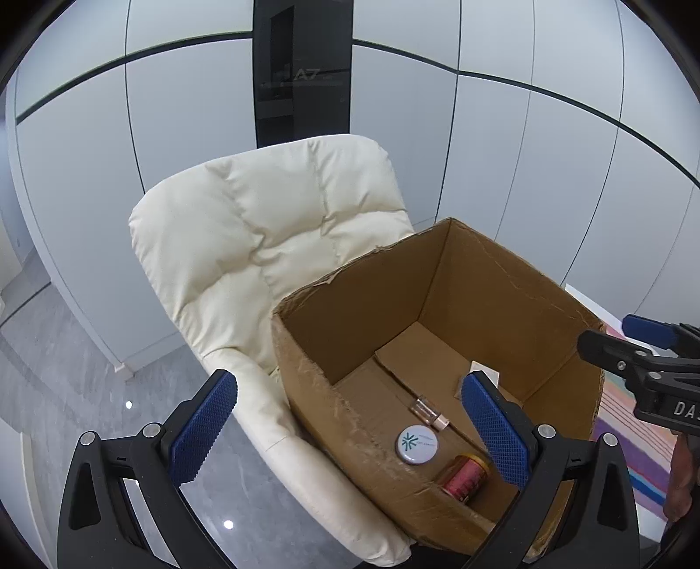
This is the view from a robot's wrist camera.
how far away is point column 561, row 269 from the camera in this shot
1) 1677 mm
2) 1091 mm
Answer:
2) 1091 mm
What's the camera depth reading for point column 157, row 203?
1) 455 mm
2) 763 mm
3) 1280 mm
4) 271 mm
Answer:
4) 271 mm
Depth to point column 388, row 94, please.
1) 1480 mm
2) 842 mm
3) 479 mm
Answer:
2) 842 mm
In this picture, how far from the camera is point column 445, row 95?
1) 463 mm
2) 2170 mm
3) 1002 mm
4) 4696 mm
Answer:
3) 1002 mm
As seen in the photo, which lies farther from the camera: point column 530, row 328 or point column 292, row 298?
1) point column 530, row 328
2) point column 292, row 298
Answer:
1) point column 530, row 328
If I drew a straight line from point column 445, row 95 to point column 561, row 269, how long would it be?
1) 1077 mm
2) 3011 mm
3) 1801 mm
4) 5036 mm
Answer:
1) 1077 mm
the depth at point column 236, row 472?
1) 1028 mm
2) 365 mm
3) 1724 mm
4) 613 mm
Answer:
4) 613 mm
